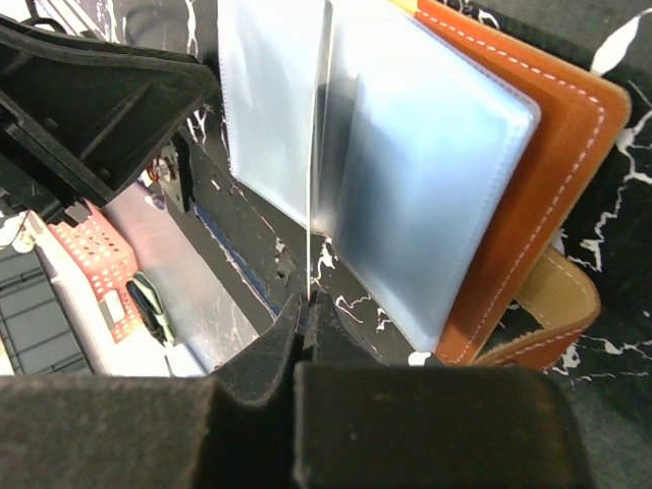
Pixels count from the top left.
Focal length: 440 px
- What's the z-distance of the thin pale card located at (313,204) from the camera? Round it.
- The thin pale card located at (313,204) sits about 17 centimetres away.
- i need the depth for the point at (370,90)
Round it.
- Maybe 12 centimetres.
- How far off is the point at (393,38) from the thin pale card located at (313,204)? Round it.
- They're about 7 centimetres apart.
